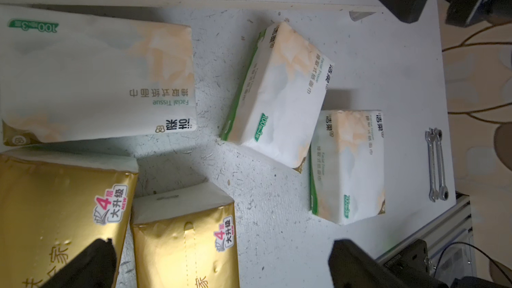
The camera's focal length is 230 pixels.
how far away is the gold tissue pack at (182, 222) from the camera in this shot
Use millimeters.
178mm
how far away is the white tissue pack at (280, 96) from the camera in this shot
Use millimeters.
235mm
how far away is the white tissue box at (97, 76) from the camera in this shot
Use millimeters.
167mm
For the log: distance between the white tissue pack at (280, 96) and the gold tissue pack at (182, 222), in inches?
5.7in
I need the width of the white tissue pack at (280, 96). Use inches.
3.6in
